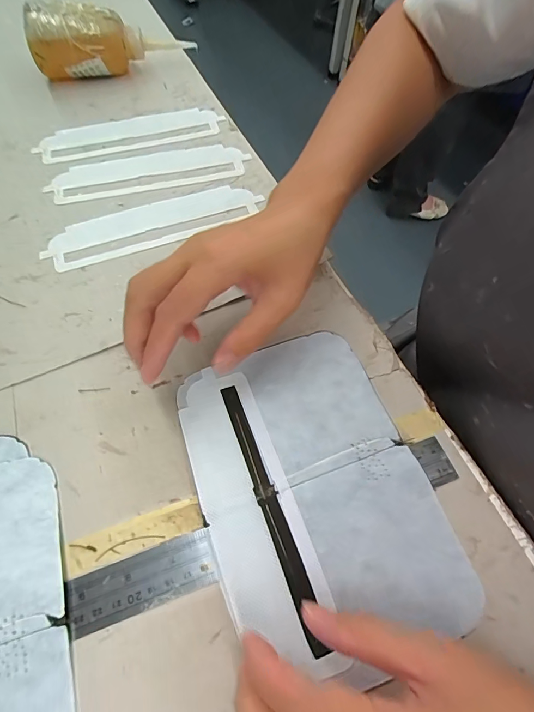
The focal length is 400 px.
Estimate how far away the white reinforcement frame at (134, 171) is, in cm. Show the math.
Opposite edges: (43, 189), (250, 156)
Physical size ≈ 20.4 cm
Apparent size = √((250 − 43)² + (189 − 156)²) = 210 px
Depth = focal length × physical size / apparent size = 400 × 20.4 / 210 = 38.9 cm
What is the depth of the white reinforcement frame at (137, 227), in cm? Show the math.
Opposite edges: (39, 256), (261, 196)
Physical size ≈ 20.2 cm
Apparent size = √((261 − 39)² + (256 − 196)²) = 230 px
Depth = focal length × physical size / apparent size = 400 × 20.2 / 230 = 35.1 cm
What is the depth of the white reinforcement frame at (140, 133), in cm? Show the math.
Opposite edges: (31, 151), (225, 118)
Physical size ≈ 20.6 cm
Apparent size = √((225 − 31)² + (151 − 118)²) = 197 px
Depth = focal length × physical size / apparent size = 400 × 20.6 / 197 = 41.8 cm
